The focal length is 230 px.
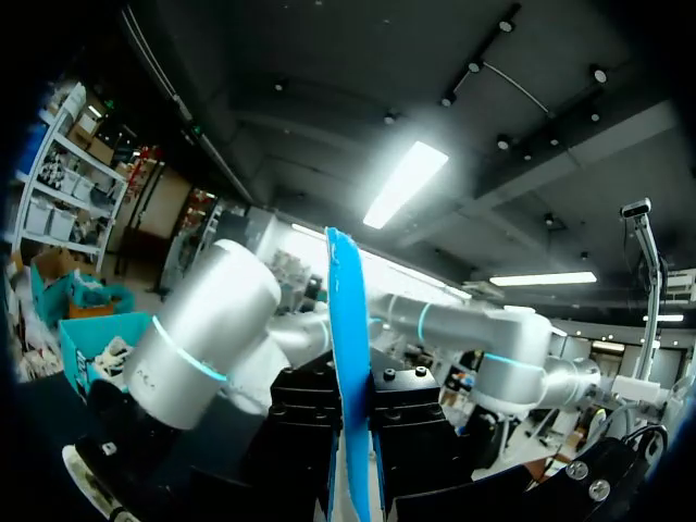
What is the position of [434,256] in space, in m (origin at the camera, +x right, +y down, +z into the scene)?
(2.149, -0.375, 6.232)

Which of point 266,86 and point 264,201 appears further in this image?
point 264,201

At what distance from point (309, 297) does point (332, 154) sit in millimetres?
4089

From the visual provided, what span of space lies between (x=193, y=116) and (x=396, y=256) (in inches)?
224.49

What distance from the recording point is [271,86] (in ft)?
7.27

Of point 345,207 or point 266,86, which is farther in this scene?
point 345,207

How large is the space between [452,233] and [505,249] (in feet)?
4.25

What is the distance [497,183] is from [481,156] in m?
0.41

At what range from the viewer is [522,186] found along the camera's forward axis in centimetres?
203.9

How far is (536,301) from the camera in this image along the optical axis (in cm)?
530.6

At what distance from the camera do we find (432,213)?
4.26 m

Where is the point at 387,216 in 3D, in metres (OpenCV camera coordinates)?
(0.440, -0.781, 3.345)

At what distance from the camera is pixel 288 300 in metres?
6.43

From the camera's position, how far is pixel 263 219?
6.37 meters

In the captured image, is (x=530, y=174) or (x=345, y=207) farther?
(x=345, y=207)

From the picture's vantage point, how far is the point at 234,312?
0.16 m

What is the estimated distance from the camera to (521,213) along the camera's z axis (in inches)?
121.19

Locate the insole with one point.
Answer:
[346, 371]
